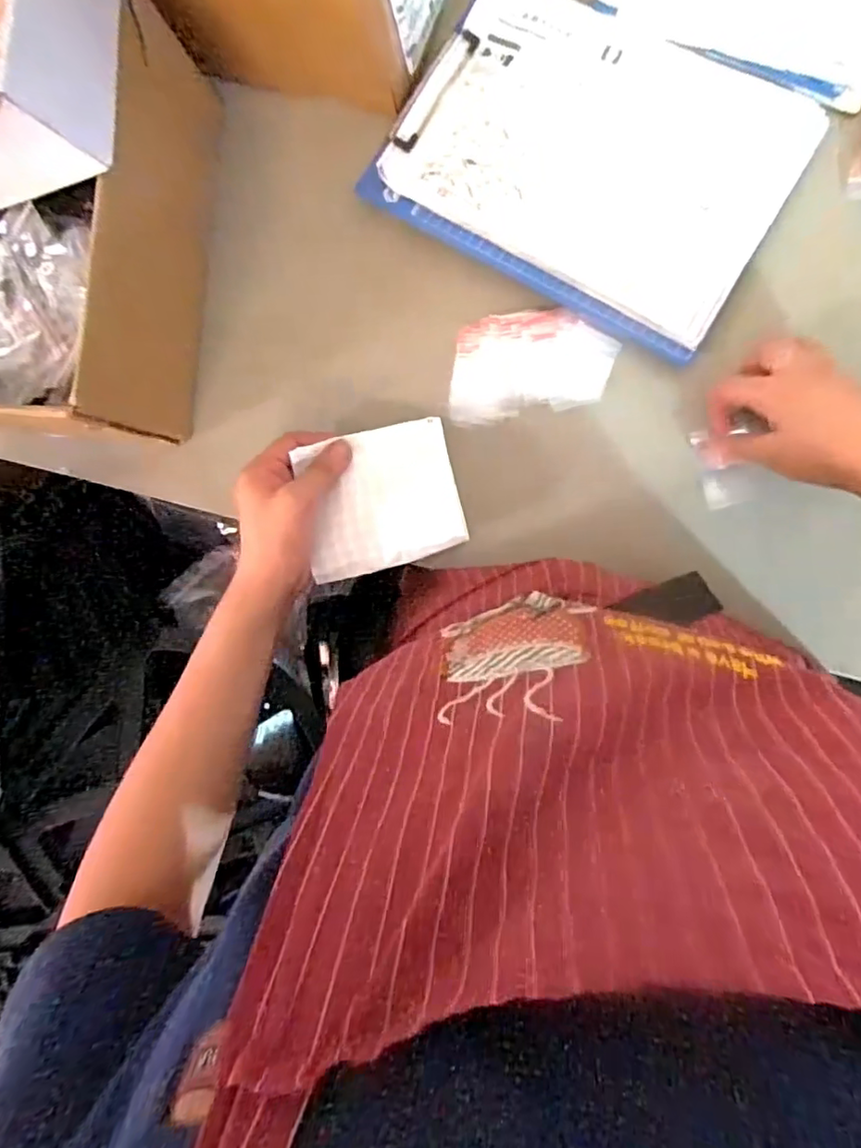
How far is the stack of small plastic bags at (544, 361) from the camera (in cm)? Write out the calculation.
Endpoints: (451, 375), (619, 352)
Real span ~ 13.7 cm
Apparent span = sqrt((619 - 451)**2 + (375 - 352)**2) = 170 px
Focal length ~ 580 px
Distance = focal length * real span / apparent span = 580 * 13.7 / 170 = 46.7 cm
